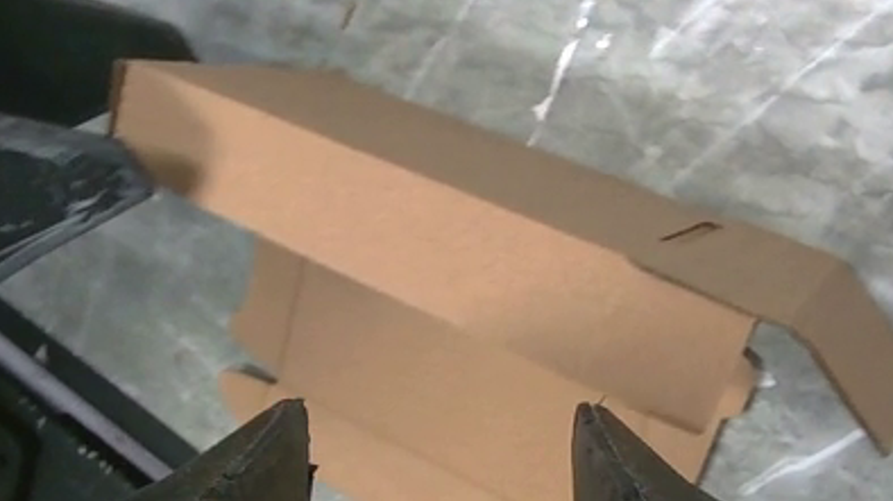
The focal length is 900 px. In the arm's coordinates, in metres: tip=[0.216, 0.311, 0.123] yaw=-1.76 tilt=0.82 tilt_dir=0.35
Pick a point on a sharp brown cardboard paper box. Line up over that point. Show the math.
Sharp brown cardboard paper box: pixel (461, 284)
Going straight down, the gripper lands at: (648, 312)
Gap right in the image ≈ -0.008 m
Gap up in the image ≈ 0.020 m
Image right, in the arm's axes = (cos(yaw), sin(yaw)) = (cos(-1.76), sin(-1.76)) = (-0.188, -0.982)
Image up, in the arm's axes = (-sin(yaw), cos(yaw)) = (0.982, -0.188)
Move = gap right * image right + gap up * image up = -0.008 * (-0.188, -0.982) + 0.020 * (0.982, -0.188) = (0.021, 0.004) m
Goal = tip + move = (0.216, 0.311) + (0.021, 0.004) = (0.237, 0.315) m
Length of the move = sqrt(0.021^2 + 0.004^2) = 0.021 m
Lined up before the move (within 0.02 m)? 0.021 >= 0.02, so no
